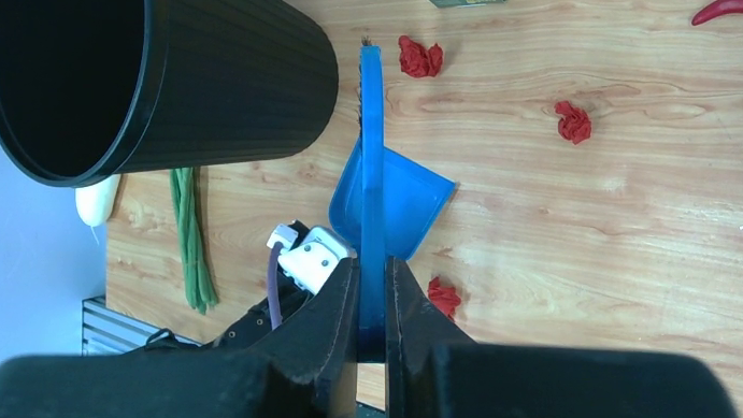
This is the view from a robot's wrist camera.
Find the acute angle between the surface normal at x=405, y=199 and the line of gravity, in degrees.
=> 3 degrees.
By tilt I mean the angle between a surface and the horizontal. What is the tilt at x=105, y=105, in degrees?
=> 87 degrees.
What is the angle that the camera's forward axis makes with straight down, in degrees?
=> 28 degrees.
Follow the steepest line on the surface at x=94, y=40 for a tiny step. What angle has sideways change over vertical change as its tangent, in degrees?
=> 5 degrees.
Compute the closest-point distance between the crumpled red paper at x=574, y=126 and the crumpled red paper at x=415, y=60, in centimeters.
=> 11.8 cm.
